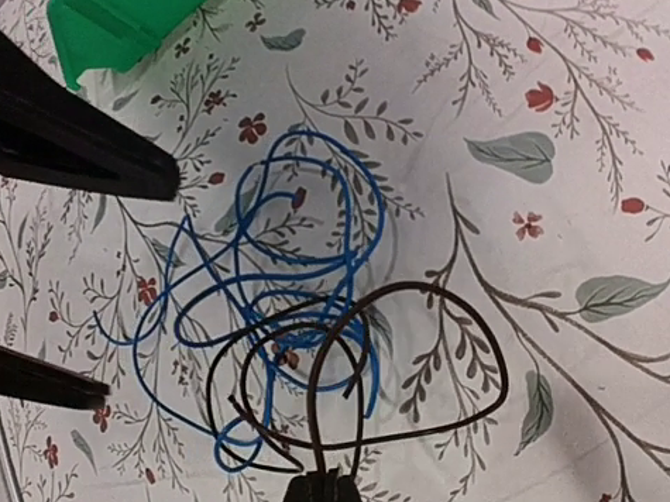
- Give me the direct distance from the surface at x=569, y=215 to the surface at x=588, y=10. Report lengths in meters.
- Estimated: 0.087 meters.
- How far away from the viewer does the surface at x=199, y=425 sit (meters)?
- 0.196 meters, roughly.
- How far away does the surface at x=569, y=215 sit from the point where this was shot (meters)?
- The surface at x=569, y=215 sits about 0.149 meters away.
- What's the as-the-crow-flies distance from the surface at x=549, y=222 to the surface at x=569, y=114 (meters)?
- roughly 0.041 meters
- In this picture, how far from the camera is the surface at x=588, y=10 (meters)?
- The camera is 0.158 meters from the surface at x=588, y=10.
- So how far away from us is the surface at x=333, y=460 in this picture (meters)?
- The camera is 0.166 meters from the surface at x=333, y=460.
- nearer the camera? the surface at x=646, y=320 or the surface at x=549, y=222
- The surface at x=646, y=320.
